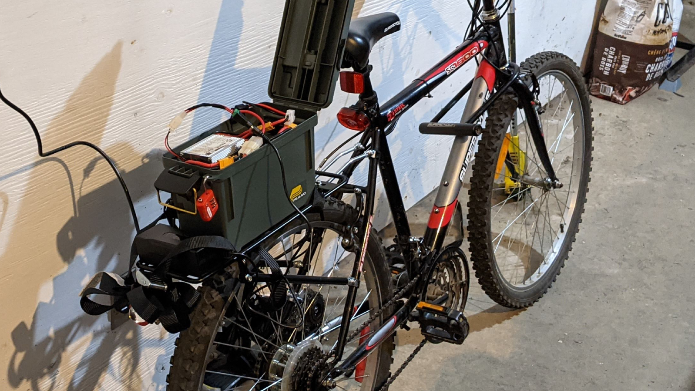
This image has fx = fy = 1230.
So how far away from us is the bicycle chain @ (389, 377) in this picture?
approximately 2.43 m

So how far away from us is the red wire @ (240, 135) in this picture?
approximately 2.04 m

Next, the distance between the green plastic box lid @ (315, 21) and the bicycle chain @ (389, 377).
approximately 0.76 m

